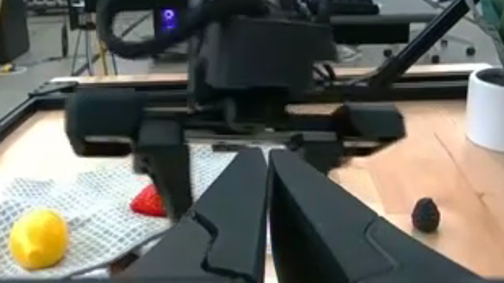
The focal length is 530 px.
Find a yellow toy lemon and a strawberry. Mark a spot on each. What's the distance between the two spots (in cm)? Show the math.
Yellow toy lemon: pixel (41, 228), depth ≈ 40.5 cm
Strawberry: pixel (145, 204), depth ≈ 47.6 cm
Difference in the image plane ≈ 7.1 cm
Depth difference = 47.6 - 40.5 = 7.1 cm
Distance = √(difference in the image plane² + depth difference²) = √(7.1² + 7.1²) = 10.0 cm
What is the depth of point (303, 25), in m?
0.251
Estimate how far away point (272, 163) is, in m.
0.097
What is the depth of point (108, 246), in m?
0.424
